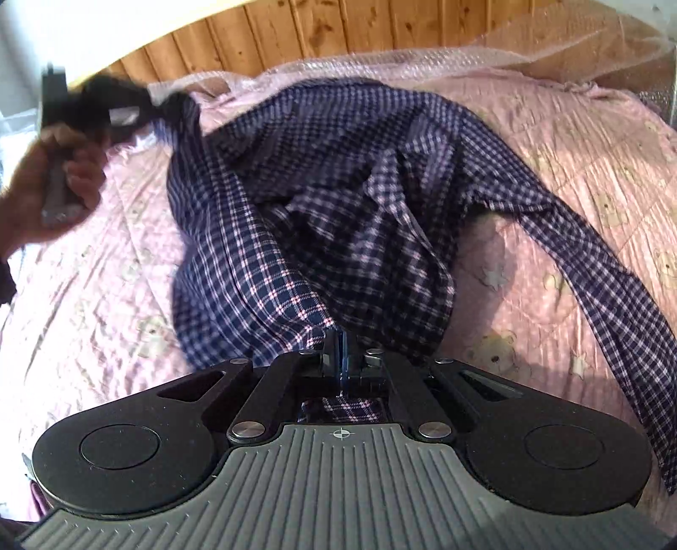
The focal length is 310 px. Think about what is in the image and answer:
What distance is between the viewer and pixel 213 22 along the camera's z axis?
1.489 feet

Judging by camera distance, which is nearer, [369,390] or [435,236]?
[369,390]

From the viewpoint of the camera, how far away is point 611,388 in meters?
0.221

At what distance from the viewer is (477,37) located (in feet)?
1.448

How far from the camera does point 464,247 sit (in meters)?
0.326

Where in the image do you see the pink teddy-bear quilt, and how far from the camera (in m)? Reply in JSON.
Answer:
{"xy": [571, 148], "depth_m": 0.383}

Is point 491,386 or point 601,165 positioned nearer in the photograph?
point 491,386

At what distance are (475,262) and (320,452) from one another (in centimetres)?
29.8

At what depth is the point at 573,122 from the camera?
413 mm

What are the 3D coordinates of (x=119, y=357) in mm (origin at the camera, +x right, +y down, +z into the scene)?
(-296, 110, 323)

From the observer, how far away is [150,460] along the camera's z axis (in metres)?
0.043

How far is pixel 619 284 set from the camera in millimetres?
253

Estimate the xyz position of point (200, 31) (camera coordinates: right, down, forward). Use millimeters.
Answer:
(-309, -497, 471)

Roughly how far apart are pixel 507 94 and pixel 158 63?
0.748 m

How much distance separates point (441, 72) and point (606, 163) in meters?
0.329

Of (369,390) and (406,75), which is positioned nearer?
(369,390)

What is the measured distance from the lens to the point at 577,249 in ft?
0.936

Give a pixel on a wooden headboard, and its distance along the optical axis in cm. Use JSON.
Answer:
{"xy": [338, 25], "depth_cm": 46.8}

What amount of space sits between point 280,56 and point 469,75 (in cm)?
37.4
